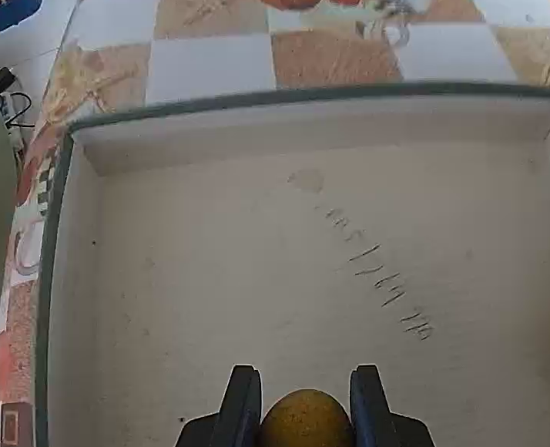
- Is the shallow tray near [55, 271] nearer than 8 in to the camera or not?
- yes
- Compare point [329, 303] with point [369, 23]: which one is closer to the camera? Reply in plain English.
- Out of point [329, 303] and point [369, 23], closest to the camera is point [329, 303].
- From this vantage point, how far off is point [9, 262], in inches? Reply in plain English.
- The estimated depth of point [9, 262] from the camera is 7.6 in.
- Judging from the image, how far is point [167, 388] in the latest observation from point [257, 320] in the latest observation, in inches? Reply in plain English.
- Taking depth into account, point [167, 388] in the latest observation and point [257, 320] in the latest observation are 1.6 in apart.
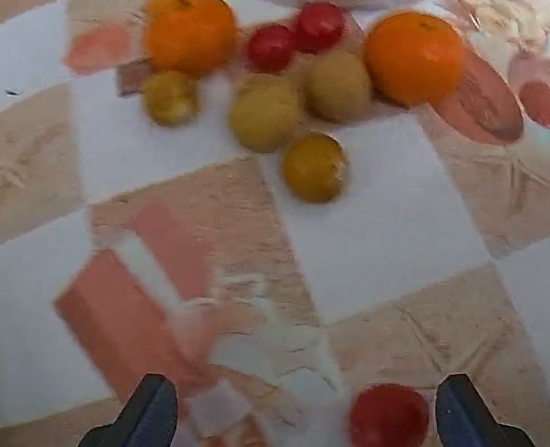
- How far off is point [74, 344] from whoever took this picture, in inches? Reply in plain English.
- Seen from the camera, point [74, 344] lies at a depth of 5.6 in.
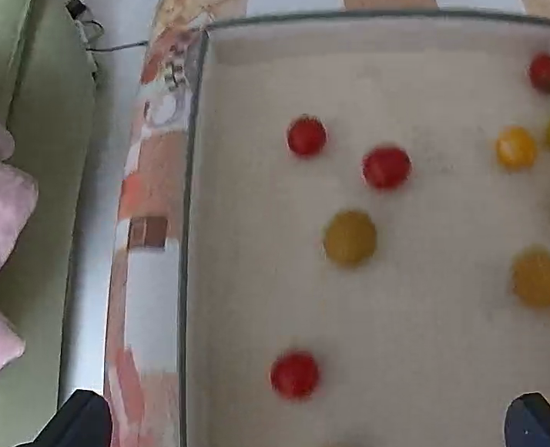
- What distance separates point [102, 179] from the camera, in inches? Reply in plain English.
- From where the picture was taken, point [102, 179] is about 36.5 in away.
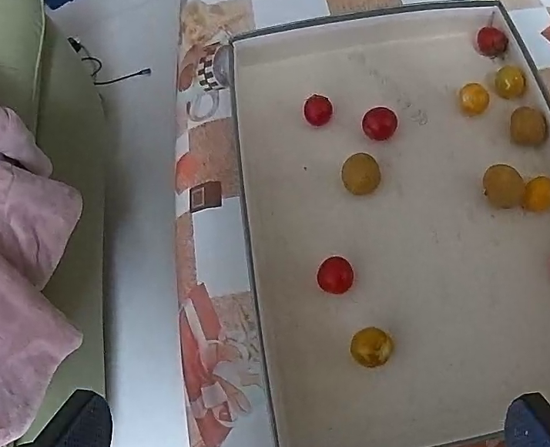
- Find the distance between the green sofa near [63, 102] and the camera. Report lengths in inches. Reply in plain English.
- The depth of the green sofa near [63, 102] is 30.4 in.
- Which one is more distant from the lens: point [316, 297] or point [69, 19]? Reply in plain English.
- Comparing point [69, 19] and point [316, 297], the more distant object is point [69, 19].
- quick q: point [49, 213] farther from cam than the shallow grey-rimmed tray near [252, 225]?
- yes
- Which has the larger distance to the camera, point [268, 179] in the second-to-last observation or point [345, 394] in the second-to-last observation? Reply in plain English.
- Given point [268, 179] in the second-to-last observation and point [345, 394] in the second-to-last observation, the farther one from the lens is point [268, 179] in the second-to-last observation.
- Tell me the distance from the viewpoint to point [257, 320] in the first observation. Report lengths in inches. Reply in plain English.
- The distance between the camera and point [257, 320] in the first observation comes out to 6.5 in.
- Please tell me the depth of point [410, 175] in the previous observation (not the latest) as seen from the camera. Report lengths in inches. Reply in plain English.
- The estimated depth of point [410, 175] in the previous observation (not the latest) from the camera is 9.2 in.
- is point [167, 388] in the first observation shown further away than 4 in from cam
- yes
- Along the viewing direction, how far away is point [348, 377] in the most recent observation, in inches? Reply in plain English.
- The scene depth at point [348, 377] in the most recent observation is 10.5 in.
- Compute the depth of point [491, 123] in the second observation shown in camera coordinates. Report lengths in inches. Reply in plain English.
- In camera coordinates, point [491, 123] in the second observation shown has a depth of 6.9 in.
